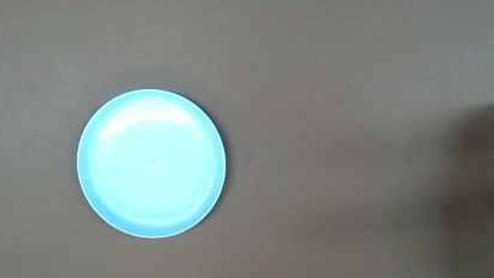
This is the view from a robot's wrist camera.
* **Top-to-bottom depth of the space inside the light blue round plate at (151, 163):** 1.2 cm
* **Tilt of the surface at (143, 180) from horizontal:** 1°
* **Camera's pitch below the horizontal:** 88°
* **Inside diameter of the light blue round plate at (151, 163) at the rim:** 17.4 cm
